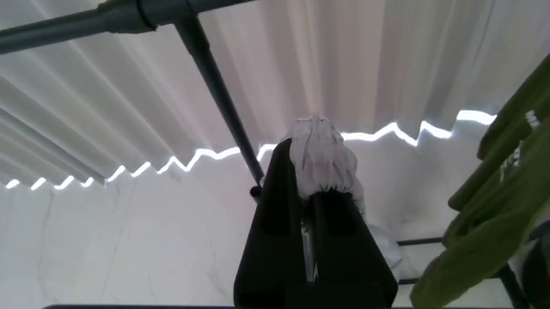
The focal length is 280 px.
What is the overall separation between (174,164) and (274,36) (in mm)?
965

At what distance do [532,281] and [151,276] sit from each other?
1.488 metres

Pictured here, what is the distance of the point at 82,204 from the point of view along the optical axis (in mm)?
1589

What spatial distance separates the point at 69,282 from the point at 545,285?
192.0cm

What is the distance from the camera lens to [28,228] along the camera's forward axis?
155.8 cm

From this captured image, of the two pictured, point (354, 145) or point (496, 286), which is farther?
point (354, 145)

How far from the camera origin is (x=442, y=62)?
1080 millimetres

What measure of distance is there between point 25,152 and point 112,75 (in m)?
0.766

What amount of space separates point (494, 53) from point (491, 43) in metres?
0.077

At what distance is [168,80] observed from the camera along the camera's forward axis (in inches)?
45.21

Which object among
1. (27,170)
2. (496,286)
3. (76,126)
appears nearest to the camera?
(496,286)

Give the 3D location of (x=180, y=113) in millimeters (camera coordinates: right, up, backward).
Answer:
(-441, 207, -1324)

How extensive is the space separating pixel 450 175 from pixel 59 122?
5.969 ft

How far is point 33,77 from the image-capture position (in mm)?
1068

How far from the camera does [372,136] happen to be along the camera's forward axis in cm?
144.9

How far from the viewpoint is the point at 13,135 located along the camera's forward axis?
1297 millimetres

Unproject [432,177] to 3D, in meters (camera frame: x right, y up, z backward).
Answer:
(0.742, -0.095, -1.280)

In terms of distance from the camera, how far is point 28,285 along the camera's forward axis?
135.8 centimetres

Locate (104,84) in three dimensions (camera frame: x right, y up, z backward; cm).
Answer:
(-68.9, 29.7, -112.2)

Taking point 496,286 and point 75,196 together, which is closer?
point 496,286

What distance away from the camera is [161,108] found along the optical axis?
1.283m

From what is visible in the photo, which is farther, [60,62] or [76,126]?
[76,126]

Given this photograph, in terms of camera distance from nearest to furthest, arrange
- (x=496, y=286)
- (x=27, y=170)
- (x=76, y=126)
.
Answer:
(x=496, y=286), (x=76, y=126), (x=27, y=170)
